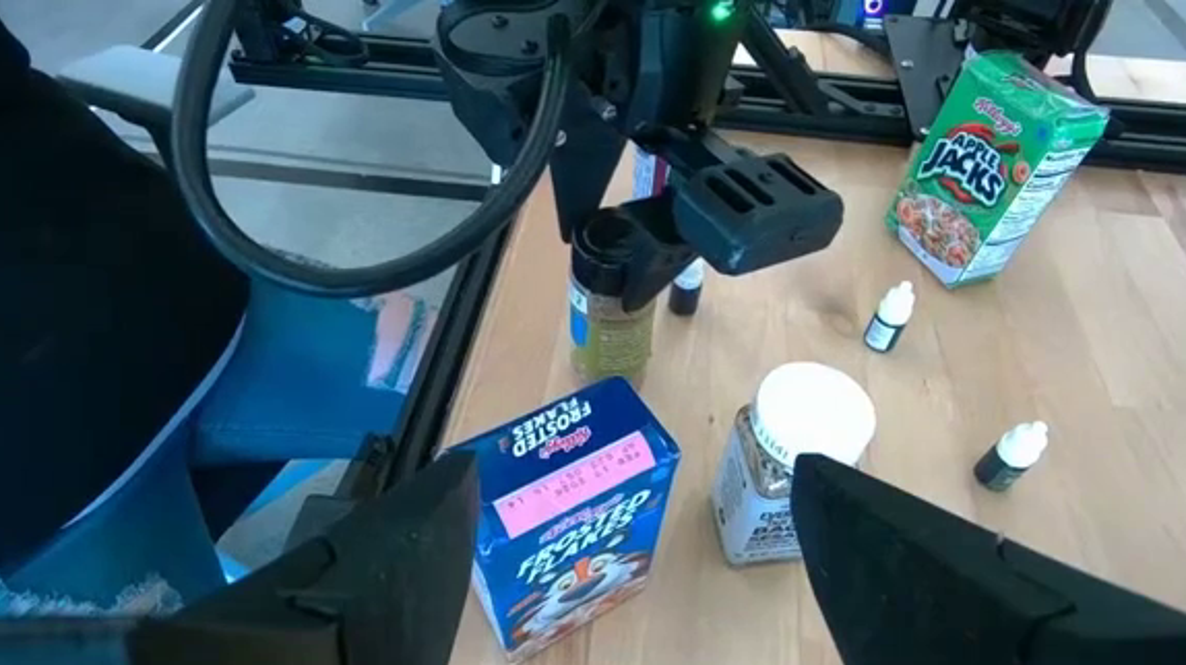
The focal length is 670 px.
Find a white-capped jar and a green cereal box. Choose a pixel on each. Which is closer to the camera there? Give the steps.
White-capped jar: pixel (810, 414), depth ≈ 25.3 cm
Green cereal box: pixel (1017, 131), depth ≈ 37.2 cm
Compare the depths: 25.3 < 37.2
Closer: white-capped jar
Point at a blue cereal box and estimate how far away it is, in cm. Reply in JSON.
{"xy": [575, 463], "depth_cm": 21.6}
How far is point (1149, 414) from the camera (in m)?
0.384
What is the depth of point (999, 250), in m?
0.419
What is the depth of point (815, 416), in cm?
25.2
